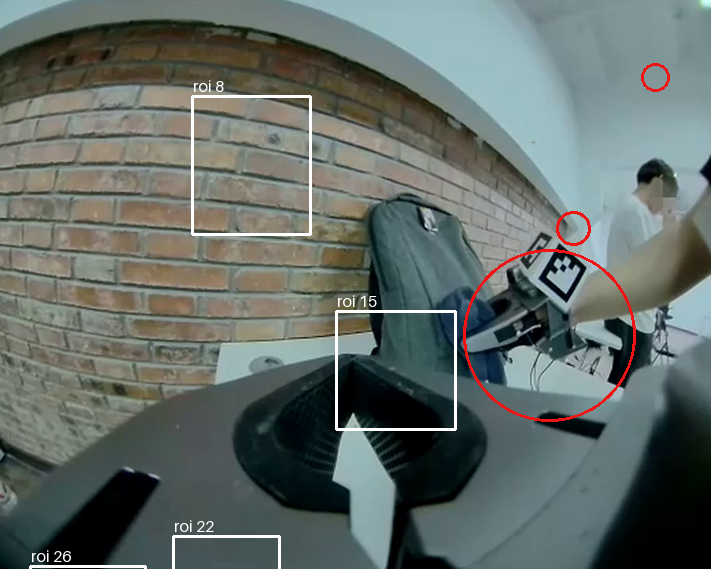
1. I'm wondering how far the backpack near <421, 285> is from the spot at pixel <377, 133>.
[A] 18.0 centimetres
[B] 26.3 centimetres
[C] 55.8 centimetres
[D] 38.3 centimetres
[D]
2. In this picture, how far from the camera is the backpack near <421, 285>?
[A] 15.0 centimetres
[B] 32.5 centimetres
[B]
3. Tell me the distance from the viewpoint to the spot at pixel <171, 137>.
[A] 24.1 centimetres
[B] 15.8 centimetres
[A]
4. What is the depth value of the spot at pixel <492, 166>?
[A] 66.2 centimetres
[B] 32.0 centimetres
[A]
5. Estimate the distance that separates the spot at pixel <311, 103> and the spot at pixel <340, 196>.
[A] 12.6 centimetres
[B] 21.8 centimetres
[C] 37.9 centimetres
[B]
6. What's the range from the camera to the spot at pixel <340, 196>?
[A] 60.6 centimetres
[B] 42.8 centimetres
[B]
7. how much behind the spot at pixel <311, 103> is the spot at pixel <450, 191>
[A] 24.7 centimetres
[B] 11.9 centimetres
[A]
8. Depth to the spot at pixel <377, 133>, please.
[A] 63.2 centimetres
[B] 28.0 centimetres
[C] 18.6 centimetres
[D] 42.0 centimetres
[D]
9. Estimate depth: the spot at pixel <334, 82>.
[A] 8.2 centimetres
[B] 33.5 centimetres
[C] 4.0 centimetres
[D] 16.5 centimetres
[B]
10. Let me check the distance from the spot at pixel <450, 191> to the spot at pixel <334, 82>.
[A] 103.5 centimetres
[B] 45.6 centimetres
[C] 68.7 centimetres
[B]
